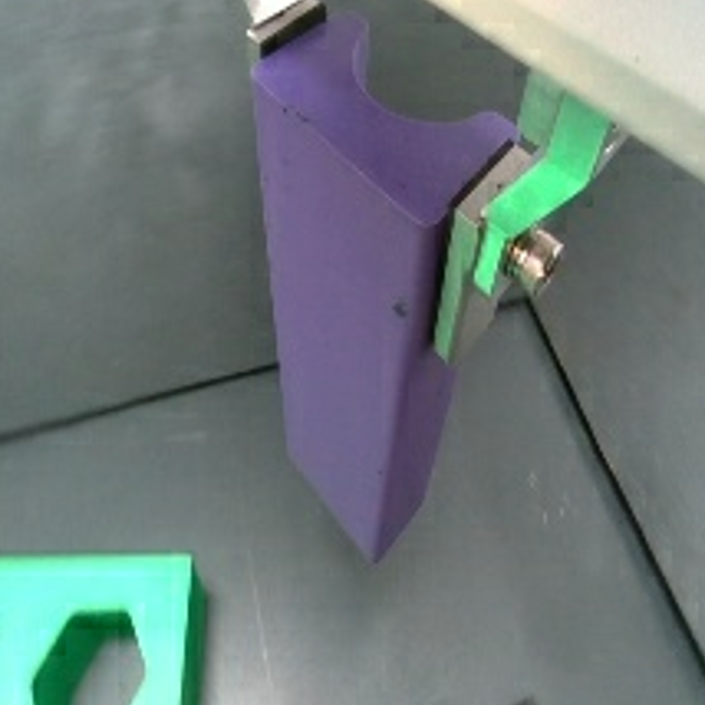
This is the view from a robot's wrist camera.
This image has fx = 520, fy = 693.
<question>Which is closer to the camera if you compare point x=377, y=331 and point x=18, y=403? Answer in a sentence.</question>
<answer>Out of point x=377, y=331 and point x=18, y=403, closest to the camera is point x=377, y=331.</answer>
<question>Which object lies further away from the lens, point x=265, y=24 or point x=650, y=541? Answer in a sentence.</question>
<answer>In terms of distance to the camera, between point x=265, y=24 and point x=650, y=541 the larger belongs to point x=650, y=541.</answer>
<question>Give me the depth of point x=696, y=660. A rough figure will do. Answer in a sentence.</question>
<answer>Seen from the camera, point x=696, y=660 lies at a depth of 12 in.</answer>
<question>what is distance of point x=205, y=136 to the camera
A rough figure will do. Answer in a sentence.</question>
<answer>By my estimate, point x=205, y=136 is 13 in from the camera.</answer>
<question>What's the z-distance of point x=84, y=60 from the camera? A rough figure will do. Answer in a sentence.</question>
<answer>From where the picture was taken, point x=84, y=60 is about 12 in away.</answer>
